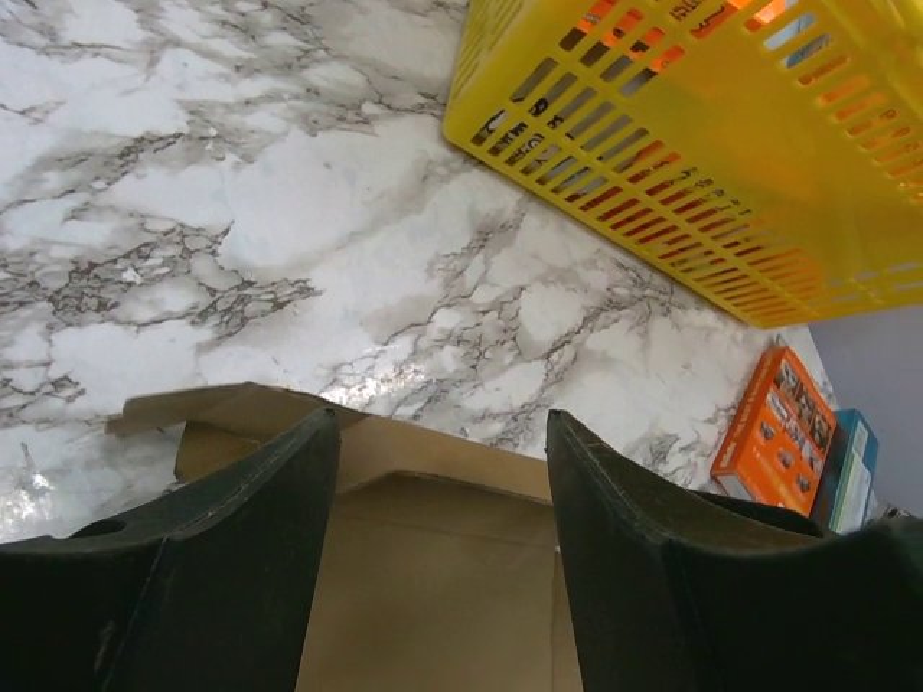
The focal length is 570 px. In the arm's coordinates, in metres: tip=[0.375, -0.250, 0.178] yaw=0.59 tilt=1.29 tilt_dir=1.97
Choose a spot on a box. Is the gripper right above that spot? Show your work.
Box: at (770, 457)
Spot straight below the gripper: (378, 448)
Error right in the picture ≈ 0.405 m
Error up in the picture ≈ 0.050 m
Picture right, in the arm's axes = (cos(yaw), sin(yaw)) = (cos(0.59), sin(0.59)) = (0.831, 0.556)
Picture up, in the arm's axes = (-sin(yaw), cos(yaw)) = (-0.556, 0.831)
Move = error right × picture right + error up × picture up = 0.405 × (0.831, 0.556) + 0.050 × (-0.556, 0.831) = (0.309, 0.267) m
Target = tip + move = (0.375, -0.250) + (0.309, 0.267) = (0.684, 0.017) m
Length of the move = √(0.309² + 0.267²) = 0.408 m
Lined up (within 0.02 m)? 0.408 ≥ 0.02, so no
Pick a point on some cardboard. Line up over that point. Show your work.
Cardboard: at (440, 594)
Spot straight below the gripper: (378, 448)
Error right in the picture ≈ 0.096 m
Error up in the picture ≈ -0.050 m
Picture right, in the arm's axes = (cos(yaw), sin(yaw)) = (cos(0.59), sin(0.59)) = (0.831, 0.556)
Picture up, in the arm's axes = (-sin(yaw), cos(yaw)) = (-0.556, 0.831)
Move = error right × picture right + error up × picture up = 0.096 × (0.831, 0.556) + (-0.050) × (-0.556, 0.831) = (0.108, 0.012) m
Target = tip + move = (0.375, -0.250) + (0.108, 0.012) = (0.483, -0.238) m
Length of the move = √(0.108² + 0.012²) = 0.109 m
Lined up already (within 0.02 m)? 0.109 ≥ 0.02, so no
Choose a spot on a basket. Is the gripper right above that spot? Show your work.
Basket: at (731, 137)
Spot straight below the gripper: (378, 448)
Error right in the picture ≈ 0.199 m
Error up in the picture ≈ 0.199 m
Picture right, in the arm's axes = (cos(yaw), sin(yaw)) = (cos(0.59), sin(0.59)) = (0.831, 0.556)
Picture up, in the arm's axes = (-sin(yaw), cos(yaw)) = (-0.556, 0.831)
Move = error right × picture right + error up × picture up = 0.199 × (0.831, 0.556) + 0.199 × (-0.556, 0.831) = (0.055, 0.276) m
Target = tip + move = (0.375, -0.250) + (0.055, 0.276) = (0.430, 0.026) m
Length of the move = √(0.055² + 0.276²) = 0.281 m
Lined up (within 0.02 m)? 0.281 ≥ 0.02, so no
